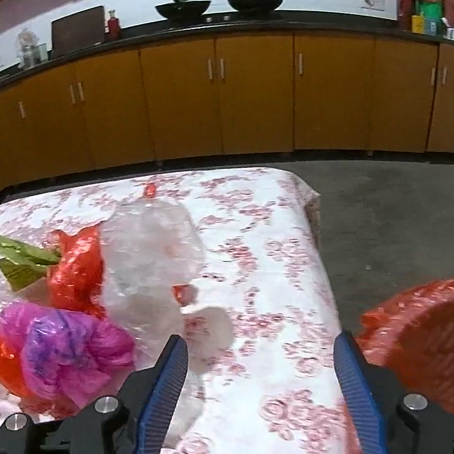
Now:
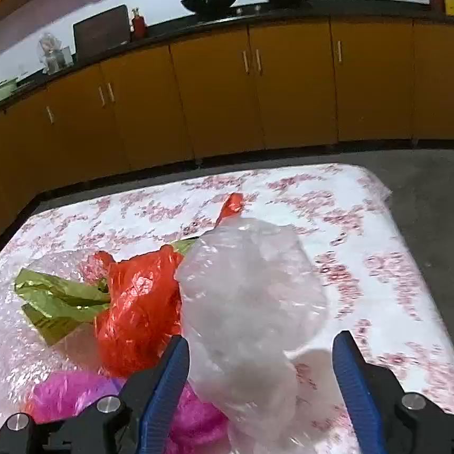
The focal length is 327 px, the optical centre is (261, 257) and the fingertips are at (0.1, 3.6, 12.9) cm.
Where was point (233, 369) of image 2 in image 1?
[132, 296]
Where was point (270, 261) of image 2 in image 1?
[165, 228]
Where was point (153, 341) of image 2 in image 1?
[88, 285]
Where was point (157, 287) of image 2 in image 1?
[93, 248]
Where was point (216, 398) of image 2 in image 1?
[121, 319]
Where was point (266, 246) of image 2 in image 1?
[165, 218]
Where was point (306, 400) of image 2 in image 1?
[199, 342]
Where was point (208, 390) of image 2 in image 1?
[116, 312]
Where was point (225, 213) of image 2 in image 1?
[143, 195]
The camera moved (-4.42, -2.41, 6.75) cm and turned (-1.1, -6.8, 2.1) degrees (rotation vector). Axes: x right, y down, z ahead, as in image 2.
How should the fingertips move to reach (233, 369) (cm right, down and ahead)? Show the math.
In image 1: (132, 296)
Lens distortion: small
With the camera's turn undone = (132, 296) rotated by (1.1, 6.8, -2.1) degrees = (177, 292)
Disparity in y = 292 - 369 = -77 px
Pixels from centre = 292 - 257 = 35 px
Depth = (focal length × move down - pixels from centre × move ahead) / disparity = (327 × (-2.41) - 35 × 6.75) / (-77) = (-788.07 - 236.25) / (-77) = -1024.32 / (-77) = 13.3 cm
Right of the camera ≈ -1.2 cm
Down from the camera ≈ 4.7 cm
From the fingertips = (right, down, depth) - fingertips = (-1.2, 4.7, 13.3) - (0.1, 3.6, 12.9) = (-1.3, 1.1, 0.4) cm
Between the fingers? maybe
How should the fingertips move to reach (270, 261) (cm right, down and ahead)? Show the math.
In image 1: (165, 228)
Lens distortion: too large to triangulate
Depth ≈ 13.9 cm
Right of the camera = (x - centre x) × depth / focal length = (270 - 261) × 13.9 / 327 = 0.4 cm
Down from the camera = (y - centre y) × depth / focal length = (261 - 257) × 13.9 / 327 = 0.2 cm
From the fingertips = (right, down, depth) - fingertips = (0.4, 0.2, 13.9) - (0.1, 3.6, 12.9) = (0.3, -3.4, 1.0) cm
Between the fingers? no
